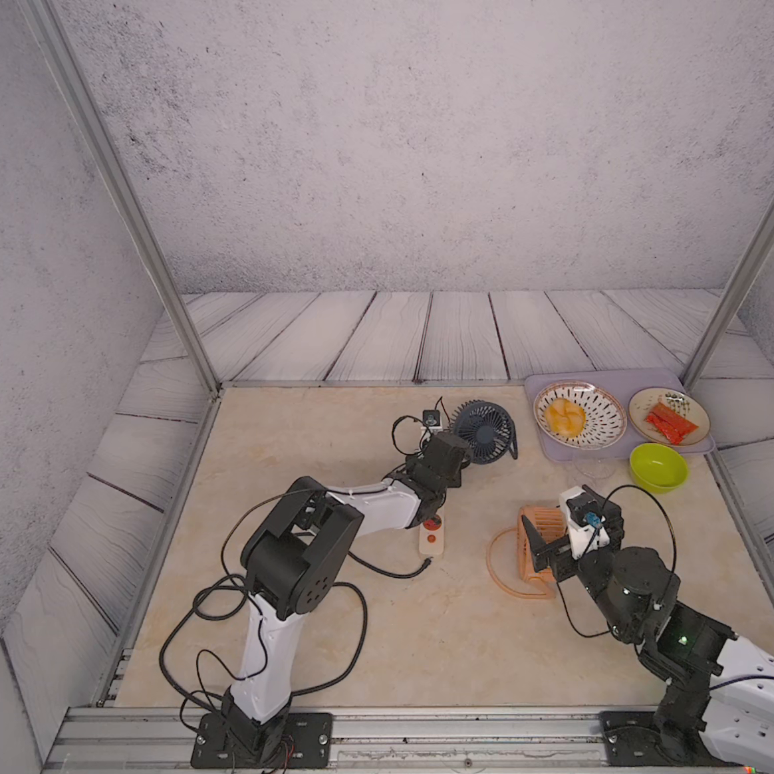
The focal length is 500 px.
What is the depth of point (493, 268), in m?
1.039
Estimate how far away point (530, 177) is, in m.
0.900
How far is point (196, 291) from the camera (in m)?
1.077
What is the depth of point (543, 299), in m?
1.089
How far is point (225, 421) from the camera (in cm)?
117.6
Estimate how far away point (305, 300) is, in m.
1.095
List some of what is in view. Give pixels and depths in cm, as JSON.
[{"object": "green bowl", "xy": [655, 467], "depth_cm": 104.0}, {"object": "purple tray mat", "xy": [628, 441], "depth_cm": 108.7}, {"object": "plate with red food", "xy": [663, 415], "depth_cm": 113.1}, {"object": "patterned bowl with yellow food", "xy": [581, 415], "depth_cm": 113.2}]
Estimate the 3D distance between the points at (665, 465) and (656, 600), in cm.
57.1
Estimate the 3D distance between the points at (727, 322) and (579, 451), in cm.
43.0
